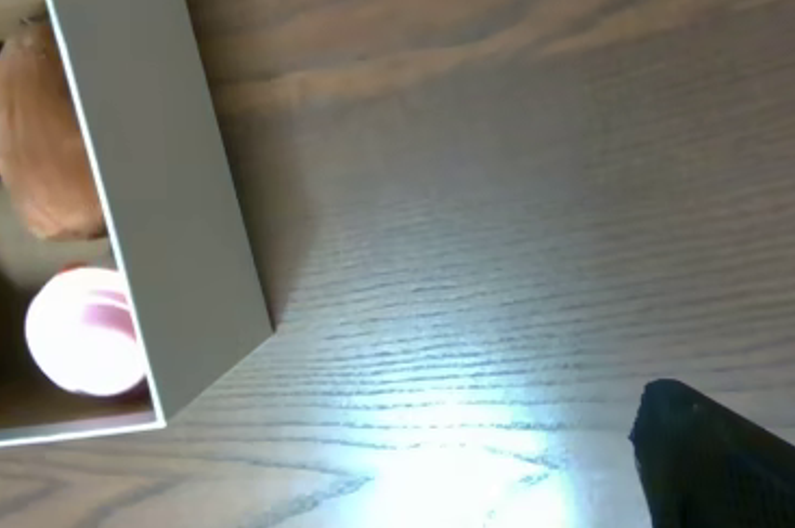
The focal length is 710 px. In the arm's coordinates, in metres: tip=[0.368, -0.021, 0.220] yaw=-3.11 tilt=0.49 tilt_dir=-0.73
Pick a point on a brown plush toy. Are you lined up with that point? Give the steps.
Brown plush toy: pixel (37, 139)
Spot straight below the gripper: (490, 199)
Offset right in the picture: about -0.175 m
Offset up in the picture: about 0.028 m
Picture right, in the arm's axes = (cos(yaw), sin(yaw)) = (cos(-3.11), sin(-3.11)) = (-1.000, -0.032)
Picture up, in the arm's axes = (-sin(yaw), cos(yaw)) = (0.032, -1.000)
Move = offset right * picture right + offset up * picture up = -0.175 * (-1.000, -0.032) + 0.028 * (0.032, -1.000) = (0.176, -0.022) m
Goal = tip + move = (0.368, -0.021) + (0.176, -0.022) = (0.544, -0.043) m
Length of the move = sqrt(0.176^2 + (-0.022)^2) = 0.177 m
Lined up (within 0.02 m)? 0.177 >= 0.02, so no
